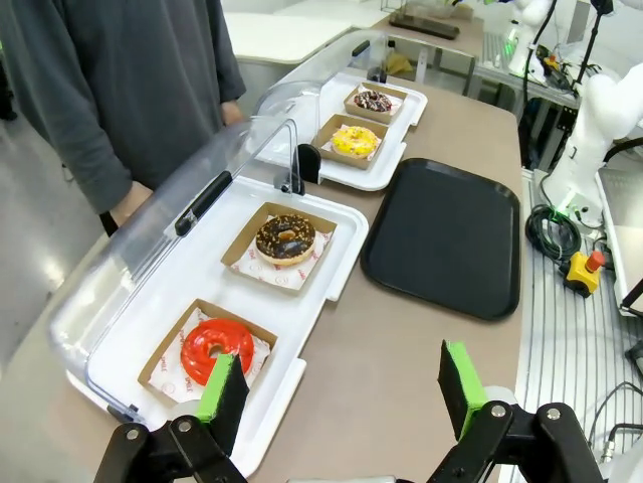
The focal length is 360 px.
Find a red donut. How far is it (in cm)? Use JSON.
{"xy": [226, 334], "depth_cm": 43.9}
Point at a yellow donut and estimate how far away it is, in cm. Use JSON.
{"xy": [356, 141], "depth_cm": 73.3}
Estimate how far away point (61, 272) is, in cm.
153.7
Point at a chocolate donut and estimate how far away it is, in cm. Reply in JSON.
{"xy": [284, 238], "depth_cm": 55.5}
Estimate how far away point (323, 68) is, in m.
0.638
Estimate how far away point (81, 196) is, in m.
1.877
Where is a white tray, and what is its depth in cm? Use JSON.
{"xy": [191, 274], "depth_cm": 53.3}
